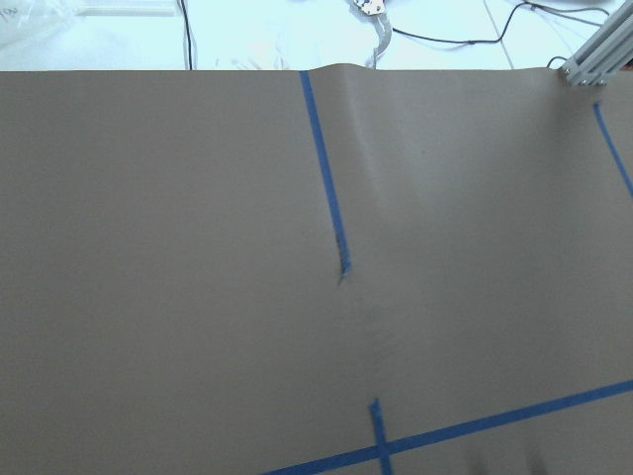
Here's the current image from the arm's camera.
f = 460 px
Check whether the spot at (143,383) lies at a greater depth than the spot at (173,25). no
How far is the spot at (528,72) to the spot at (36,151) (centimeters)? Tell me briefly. I'd say 57.5 cm.
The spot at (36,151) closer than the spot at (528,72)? yes
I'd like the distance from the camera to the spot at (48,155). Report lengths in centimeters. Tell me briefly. I'd say 41.9 cm.
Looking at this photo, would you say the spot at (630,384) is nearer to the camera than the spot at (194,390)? no
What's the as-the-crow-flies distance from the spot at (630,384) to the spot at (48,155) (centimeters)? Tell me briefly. Looks like 60.7 cm.
